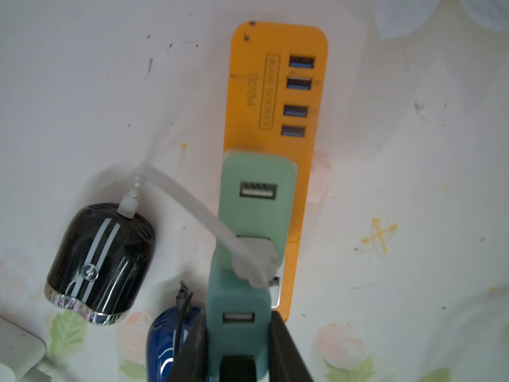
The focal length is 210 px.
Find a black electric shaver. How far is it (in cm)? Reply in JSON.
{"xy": [102, 261], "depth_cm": 13.9}
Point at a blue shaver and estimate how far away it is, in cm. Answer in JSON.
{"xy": [165, 340], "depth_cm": 15.1}
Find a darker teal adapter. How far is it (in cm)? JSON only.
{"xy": [236, 317], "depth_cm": 7.7}
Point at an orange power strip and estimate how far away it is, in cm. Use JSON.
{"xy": [270, 86], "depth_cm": 11.3}
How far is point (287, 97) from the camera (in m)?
0.114
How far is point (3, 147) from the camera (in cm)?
15.6
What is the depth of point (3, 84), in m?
0.148
